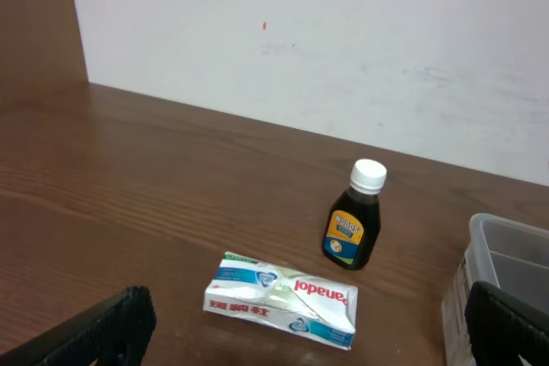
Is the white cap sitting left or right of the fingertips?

right

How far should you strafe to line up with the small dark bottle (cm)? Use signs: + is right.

4.8

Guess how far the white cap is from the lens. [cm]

29.0

